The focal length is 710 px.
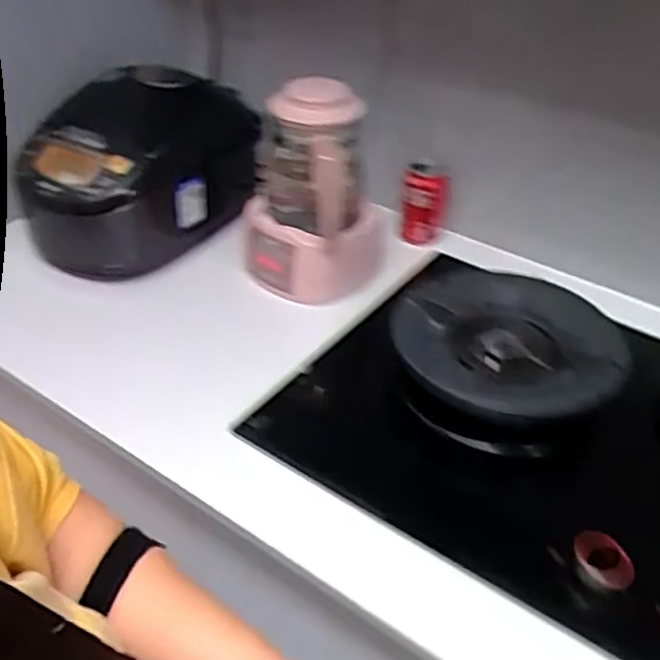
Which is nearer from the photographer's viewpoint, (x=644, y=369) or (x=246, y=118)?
(x=644, y=369)

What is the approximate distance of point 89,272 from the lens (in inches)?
38.58

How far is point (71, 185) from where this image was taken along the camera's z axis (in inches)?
36.10

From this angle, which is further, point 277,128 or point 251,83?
point 251,83

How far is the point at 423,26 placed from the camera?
1028mm

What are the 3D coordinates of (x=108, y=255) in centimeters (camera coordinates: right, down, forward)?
(-29.8, -10.1, 96.3)

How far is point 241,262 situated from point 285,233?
85 millimetres

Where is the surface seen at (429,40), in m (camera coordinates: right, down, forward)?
(0.145, -0.422, 1.042)

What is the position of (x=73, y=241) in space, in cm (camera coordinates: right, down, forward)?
(-35.3, -12.1, 98.4)

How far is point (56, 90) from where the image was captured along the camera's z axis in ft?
3.35

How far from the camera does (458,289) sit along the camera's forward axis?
0.89 meters

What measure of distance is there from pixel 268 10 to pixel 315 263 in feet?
1.53

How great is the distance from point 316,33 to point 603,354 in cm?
65.1

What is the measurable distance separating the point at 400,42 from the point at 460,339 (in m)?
0.50

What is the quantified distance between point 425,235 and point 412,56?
27.0cm

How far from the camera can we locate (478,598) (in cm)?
61.4

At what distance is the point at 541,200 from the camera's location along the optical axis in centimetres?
119.9

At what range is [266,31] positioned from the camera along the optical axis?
1.16 m

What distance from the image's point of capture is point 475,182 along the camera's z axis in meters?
1.22

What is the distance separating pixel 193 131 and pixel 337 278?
323mm

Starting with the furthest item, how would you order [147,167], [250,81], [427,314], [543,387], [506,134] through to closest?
1. [250,81]
2. [506,134]
3. [147,167]
4. [427,314]
5. [543,387]

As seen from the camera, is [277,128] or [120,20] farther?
[120,20]

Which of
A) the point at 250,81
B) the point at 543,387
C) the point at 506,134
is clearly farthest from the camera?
the point at 250,81
